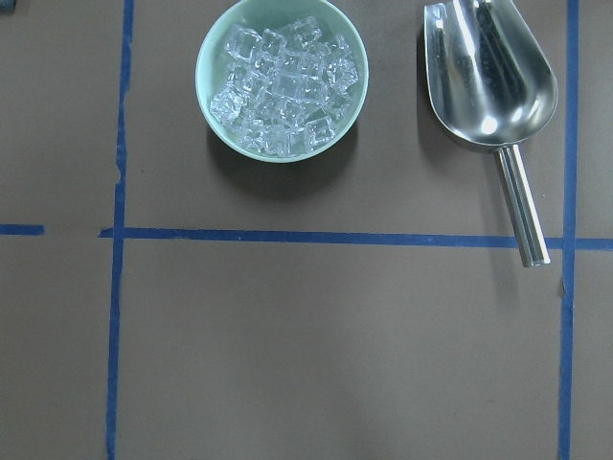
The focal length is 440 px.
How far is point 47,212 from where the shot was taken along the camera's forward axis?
41.3cm

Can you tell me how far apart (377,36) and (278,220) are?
18.8 centimetres

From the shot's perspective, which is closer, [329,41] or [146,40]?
[329,41]

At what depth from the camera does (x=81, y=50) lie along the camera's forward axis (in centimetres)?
41.4

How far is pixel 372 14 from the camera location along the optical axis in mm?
398

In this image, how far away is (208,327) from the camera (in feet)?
1.318

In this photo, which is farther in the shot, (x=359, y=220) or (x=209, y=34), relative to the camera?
(x=359, y=220)

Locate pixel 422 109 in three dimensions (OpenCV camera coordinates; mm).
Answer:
(102, -105, 393)

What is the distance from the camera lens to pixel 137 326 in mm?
406

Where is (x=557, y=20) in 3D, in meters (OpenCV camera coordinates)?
(0.220, -0.183, 0.387)

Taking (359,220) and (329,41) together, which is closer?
(329,41)

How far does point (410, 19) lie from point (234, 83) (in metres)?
0.169

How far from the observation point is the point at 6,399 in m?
0.412

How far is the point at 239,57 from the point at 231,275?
0.614 ft

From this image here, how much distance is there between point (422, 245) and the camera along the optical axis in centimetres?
39.1

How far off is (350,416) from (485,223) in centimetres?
20.7

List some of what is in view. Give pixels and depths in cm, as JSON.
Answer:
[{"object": "steel scoop", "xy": [488, 78], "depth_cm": 37.0}]

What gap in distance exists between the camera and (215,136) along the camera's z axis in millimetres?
405
